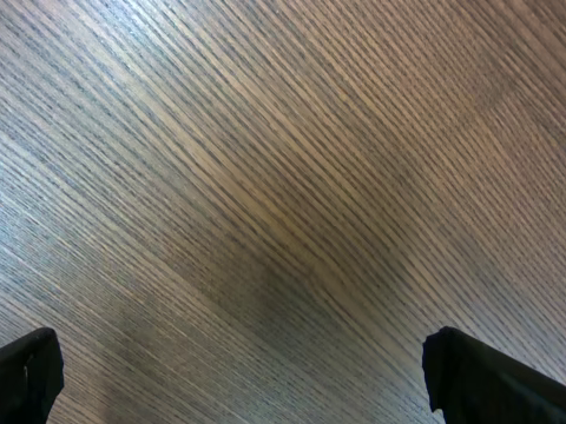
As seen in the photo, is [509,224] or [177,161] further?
[509,224]

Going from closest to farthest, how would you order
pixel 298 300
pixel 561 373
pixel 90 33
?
pixel 90 33
pixel 298 300
pixel 561 373

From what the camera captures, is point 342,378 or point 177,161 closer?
point 177,161

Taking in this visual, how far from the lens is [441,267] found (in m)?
0.15

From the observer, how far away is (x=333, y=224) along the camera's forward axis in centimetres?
13.9

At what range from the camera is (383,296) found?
0.482 feet

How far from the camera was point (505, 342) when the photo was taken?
0.16 meters

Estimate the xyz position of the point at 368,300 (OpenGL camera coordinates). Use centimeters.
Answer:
(3.2, -3.3, -14.7)

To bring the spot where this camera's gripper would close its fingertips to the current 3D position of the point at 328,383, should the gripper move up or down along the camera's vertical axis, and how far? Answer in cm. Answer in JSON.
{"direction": "down", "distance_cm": 3.4}

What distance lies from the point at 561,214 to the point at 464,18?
0.265ft

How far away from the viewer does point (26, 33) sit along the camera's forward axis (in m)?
0.11

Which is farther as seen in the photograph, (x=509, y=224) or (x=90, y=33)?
(x=509, y=224)

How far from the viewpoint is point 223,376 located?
0.477 ft

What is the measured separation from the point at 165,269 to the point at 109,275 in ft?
0.07

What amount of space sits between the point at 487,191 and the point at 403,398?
88mm

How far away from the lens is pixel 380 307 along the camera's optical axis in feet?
0.48

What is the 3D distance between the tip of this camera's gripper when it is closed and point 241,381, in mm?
61

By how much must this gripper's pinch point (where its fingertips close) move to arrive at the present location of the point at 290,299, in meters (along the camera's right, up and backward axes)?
(0.012, 0.001, -0.048)

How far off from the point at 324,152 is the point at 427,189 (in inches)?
1.56

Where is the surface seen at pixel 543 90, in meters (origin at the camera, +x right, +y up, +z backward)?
(0.089, 0.042, -0.139)

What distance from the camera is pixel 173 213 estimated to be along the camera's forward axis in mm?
130

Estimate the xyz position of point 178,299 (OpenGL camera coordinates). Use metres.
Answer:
(-0.038, -0.032, -0.137)

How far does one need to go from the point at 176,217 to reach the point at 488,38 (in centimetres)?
12.1

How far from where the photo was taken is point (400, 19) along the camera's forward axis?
0.13m

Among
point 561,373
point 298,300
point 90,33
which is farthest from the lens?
point 561,373

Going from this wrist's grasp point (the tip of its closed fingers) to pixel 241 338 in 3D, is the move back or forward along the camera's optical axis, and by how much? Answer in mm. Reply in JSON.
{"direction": "forward", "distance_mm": 48}

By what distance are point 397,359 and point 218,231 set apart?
87mm
